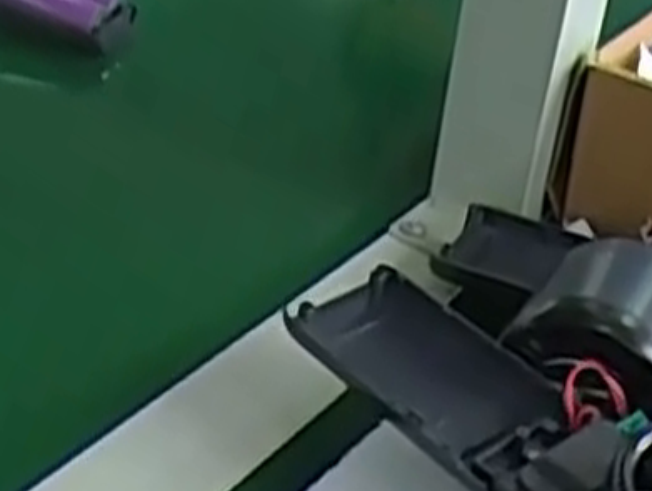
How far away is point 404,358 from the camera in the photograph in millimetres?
376

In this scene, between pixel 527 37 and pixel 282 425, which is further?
pixel 527 37

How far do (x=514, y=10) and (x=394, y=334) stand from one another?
13.5 centimetres

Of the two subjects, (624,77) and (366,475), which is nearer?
(366,475)

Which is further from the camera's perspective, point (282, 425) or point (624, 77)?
point (624, 77)

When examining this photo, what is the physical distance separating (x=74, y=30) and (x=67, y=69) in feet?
0.103

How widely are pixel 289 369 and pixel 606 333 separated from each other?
0.102 metres

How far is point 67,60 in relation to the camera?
0.615 metres

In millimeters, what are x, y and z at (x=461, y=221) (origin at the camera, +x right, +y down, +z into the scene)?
(50, -9, 480)

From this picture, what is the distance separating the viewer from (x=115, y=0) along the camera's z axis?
0.598m

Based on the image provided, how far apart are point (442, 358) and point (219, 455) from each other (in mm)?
73

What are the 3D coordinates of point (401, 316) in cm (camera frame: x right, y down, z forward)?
(2.3, 2.1, 39.2)

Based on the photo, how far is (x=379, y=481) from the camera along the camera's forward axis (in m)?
0.358

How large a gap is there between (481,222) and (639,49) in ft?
0.318

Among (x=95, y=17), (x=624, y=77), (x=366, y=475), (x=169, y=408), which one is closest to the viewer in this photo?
(x=366, y=475)

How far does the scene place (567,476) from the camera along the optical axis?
32.3 centimetres

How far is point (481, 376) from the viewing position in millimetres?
368

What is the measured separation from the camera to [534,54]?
1.509 ft

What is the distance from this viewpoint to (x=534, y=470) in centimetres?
32.7

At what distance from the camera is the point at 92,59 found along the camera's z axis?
60.2 centimetres

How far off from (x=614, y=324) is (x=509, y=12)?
13.8 centimetres

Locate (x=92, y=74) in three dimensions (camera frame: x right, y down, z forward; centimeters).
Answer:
(-11.3, -8.2, 62.4)

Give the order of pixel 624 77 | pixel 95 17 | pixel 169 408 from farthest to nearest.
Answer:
pixel 95 17 → pixel 624 77 → pixel 169 408
